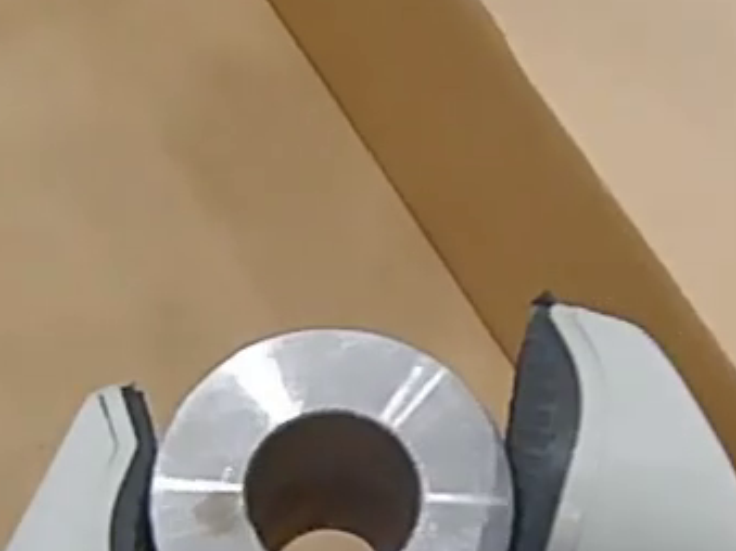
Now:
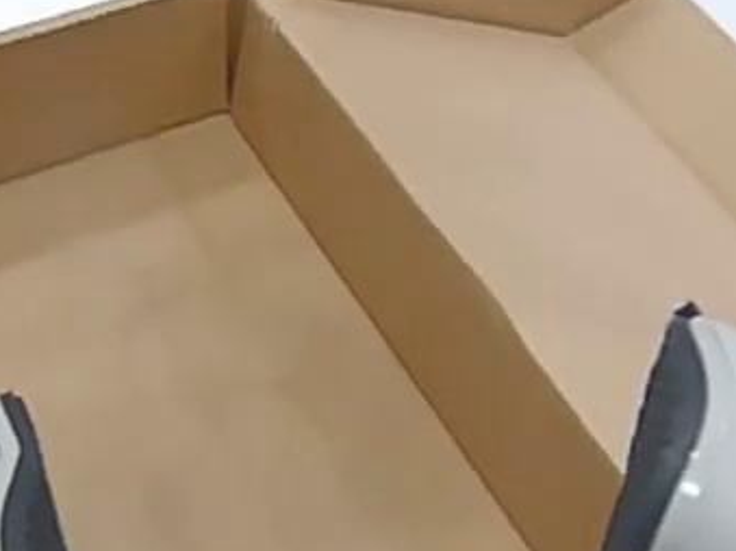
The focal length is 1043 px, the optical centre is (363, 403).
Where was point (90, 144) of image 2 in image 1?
out of view
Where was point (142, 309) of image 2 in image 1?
out of view
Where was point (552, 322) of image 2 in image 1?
[565, 35]
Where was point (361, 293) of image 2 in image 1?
[288, 13]
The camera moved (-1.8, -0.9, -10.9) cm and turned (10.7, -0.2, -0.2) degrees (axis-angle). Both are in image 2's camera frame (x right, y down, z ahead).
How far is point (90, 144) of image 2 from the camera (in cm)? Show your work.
Match in image 1: out of view, so can't triangulate
Depth by eye ≈ 42.0 cm
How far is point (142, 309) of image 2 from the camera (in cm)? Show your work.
Match in image 1: out of view, so can't triangulate
Depth by eye ≈ 39.0 cm
